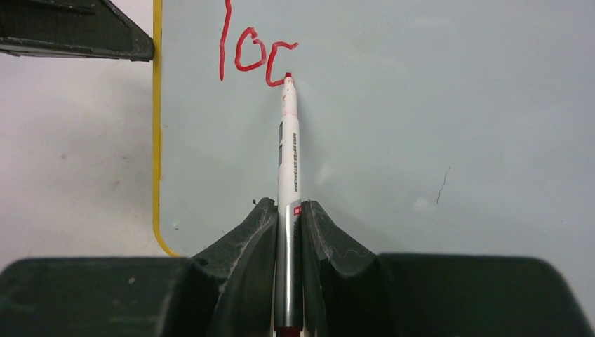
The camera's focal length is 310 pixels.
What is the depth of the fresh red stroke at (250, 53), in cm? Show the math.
Physical size ≈ 2.3 cm
Edges: (250, 27), (250, 69)
Size in pixels = 69 - 27 = 42 px
Depth = focal length * physical size / size in pixels = 310 * 2.3 / 42 = 17.0 cm
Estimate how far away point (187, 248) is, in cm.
25.1
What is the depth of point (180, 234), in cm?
24.9
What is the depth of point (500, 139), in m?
0.145
